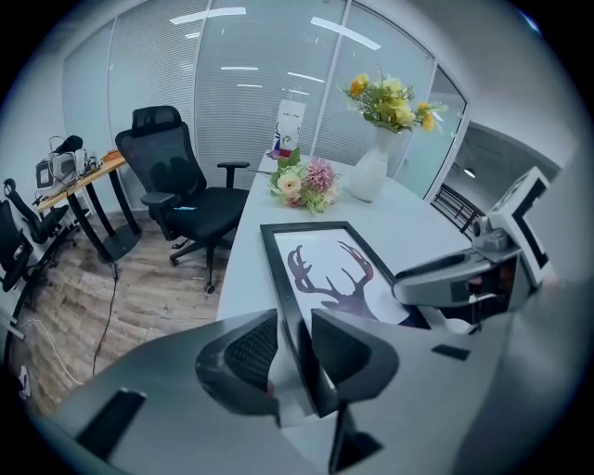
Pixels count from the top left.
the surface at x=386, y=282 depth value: 0.156 m.
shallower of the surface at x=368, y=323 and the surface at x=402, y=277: The surface at x=368, y=323.
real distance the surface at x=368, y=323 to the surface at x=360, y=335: 0.016 m.
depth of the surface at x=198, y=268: 0.928 m.
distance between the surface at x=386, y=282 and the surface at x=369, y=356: 0.136 m.
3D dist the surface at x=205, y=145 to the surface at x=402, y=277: 1.593 m.
